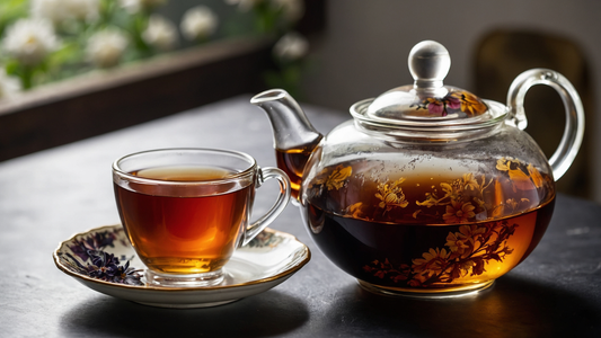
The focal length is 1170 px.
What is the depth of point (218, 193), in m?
0.69
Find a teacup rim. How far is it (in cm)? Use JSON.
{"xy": [187, 183], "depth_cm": 67.6}
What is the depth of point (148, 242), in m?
0.69
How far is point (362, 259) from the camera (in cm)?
69.1
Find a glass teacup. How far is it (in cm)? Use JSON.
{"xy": [192, 210], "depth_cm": 68.4}
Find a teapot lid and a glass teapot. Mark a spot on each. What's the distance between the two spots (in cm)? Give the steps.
Teapot lid: at (427, 97), depth ≈ 70.0 cm
Glass teapot: at (425, 180), depth ≈ 67.2 cm
Gap across the image ≈ 5.0 cm
Depth gap = 70.0 - 67.2 = 2.8 cm
Total distance = √(gap across the image² + depth gap²) = √(5.0² + 2.8²) = 5.7 cm
